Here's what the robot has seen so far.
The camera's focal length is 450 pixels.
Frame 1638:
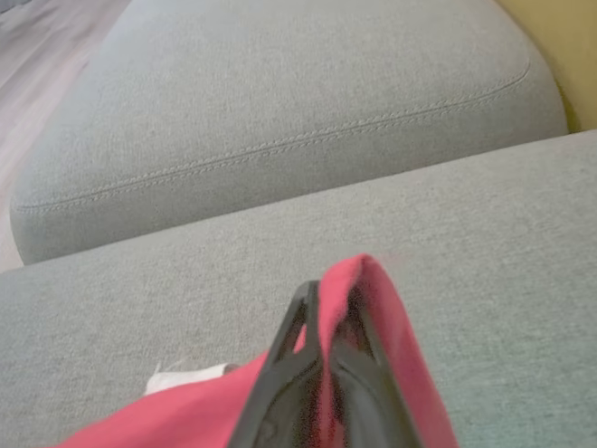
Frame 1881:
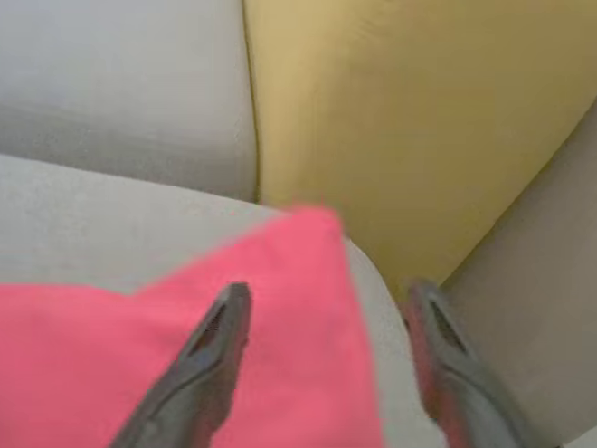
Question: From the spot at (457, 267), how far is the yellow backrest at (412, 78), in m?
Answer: 0.320

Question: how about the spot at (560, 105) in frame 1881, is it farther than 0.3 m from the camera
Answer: yep

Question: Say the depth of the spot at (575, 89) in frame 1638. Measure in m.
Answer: 0.388

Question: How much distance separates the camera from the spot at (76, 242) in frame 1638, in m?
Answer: 0.421

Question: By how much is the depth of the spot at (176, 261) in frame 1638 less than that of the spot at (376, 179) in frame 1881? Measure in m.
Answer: 0.240

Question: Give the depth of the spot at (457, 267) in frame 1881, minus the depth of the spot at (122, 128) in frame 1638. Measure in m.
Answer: 0.199

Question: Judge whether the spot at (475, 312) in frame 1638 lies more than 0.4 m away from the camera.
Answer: nope

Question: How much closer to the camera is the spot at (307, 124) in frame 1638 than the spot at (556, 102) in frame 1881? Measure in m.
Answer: 0.062

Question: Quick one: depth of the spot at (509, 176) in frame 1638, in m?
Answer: 0.240

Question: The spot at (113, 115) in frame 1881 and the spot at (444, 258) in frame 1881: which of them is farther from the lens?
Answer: spot at (444, 258) in frame 1881

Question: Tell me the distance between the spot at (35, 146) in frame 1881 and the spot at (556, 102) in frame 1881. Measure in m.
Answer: 0.519

